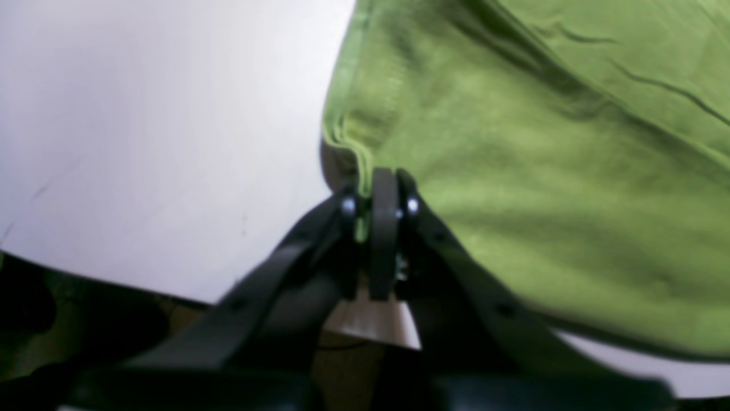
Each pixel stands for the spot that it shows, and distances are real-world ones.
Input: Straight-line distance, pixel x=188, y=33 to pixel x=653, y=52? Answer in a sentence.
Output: The distance from pixel x=188, y=33 to pixel x=653, y=52 is 9.2 inches.
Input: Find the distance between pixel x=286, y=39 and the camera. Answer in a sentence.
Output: The camera sees pixel x=286, y=39 at a depth of 5.8 inches.
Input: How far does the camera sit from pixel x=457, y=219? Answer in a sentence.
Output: Pixel x=457, y=219 appears at a camera distance of 5.6 inches.
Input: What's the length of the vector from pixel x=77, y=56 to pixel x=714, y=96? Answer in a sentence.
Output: Pixel x=77, y=56 and pixel x=714, y=96 sit about 12.5 inches from each other.
